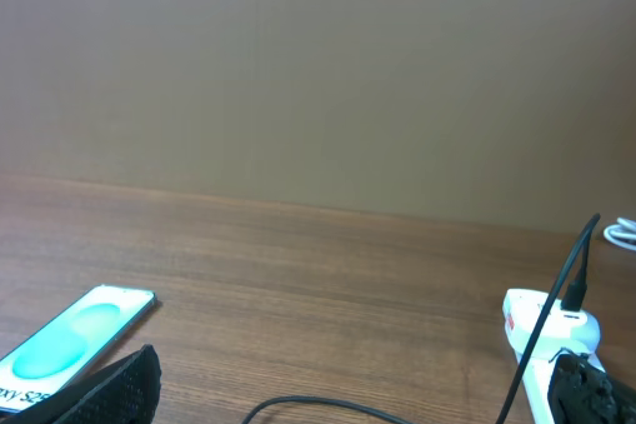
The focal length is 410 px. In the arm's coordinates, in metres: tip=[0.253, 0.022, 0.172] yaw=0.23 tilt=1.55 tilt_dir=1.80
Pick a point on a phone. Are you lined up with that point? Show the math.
Phone: pixel (53, 357)
Spot straight below the gripper: below the picture
Error right in the picture: about -0.233 m
Error up in the picture: about 0.171 m
Picture right, in the arm's axes = (cos(yaw), sin(yaw)) = (cos(0.23), sin(0.23)) = (0.974, 0.228)
Picture up, in the arm's axes = (-sin(yaw), cos(yaw)) = (-0.228, 0.974)
Move = error right * picture right + error up * picture up = -0.233 * (0.974, 0.228) + 0.171 * (-0.228, 0.974) = (-0.266, 0.113) m
Target = tip + move = (0.253, 0.022) + (-0.266, 0.113) = (-0.013, 0.135) m
Distance to move = sqrt((-0.266)^2 + 0.113^2) = 0.289 m
Lined up (within 0.02 m)? 0.289 >= 0.02, so no
